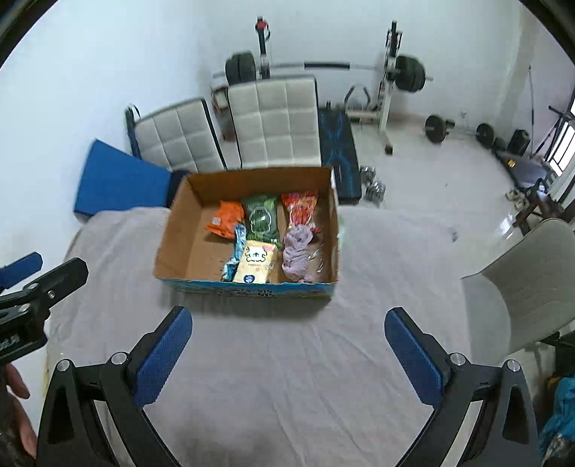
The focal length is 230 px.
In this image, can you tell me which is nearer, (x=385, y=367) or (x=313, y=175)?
(x=385, y=367)

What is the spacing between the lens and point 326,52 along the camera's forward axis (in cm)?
149.0

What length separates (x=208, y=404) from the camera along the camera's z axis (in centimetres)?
33.9

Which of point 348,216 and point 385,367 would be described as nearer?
point 385,367

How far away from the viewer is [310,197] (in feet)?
1.824

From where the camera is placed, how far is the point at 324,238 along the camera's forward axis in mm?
509

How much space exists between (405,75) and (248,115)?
52.87 inches

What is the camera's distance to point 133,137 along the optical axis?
33.00 inches

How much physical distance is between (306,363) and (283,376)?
0.049 metres

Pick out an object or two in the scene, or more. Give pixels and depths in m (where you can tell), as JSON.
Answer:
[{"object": "green packet", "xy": [261, 216], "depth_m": 0.535}, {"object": "barbell rack", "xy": [391, 69]}, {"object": "open cardboard box", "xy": [176, 227], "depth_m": 0.472}, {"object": "yellow pouch", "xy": [255, 267]}, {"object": "blue mat", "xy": [112, 182]}, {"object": "blue wrapper", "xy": [235, 257]}]

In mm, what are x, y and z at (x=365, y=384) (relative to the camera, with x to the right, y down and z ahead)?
(144, 279, 343)

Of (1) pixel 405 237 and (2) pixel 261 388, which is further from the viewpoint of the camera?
(1) pixel 405 237

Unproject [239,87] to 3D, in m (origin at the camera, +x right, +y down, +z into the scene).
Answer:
(-0.226, -0.687, 0.912)

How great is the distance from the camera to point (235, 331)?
0.420m

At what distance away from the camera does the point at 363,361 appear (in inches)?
14.49

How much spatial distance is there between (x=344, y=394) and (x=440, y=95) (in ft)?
8.312

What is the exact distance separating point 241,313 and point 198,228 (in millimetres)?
249

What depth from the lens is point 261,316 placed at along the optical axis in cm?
43.4
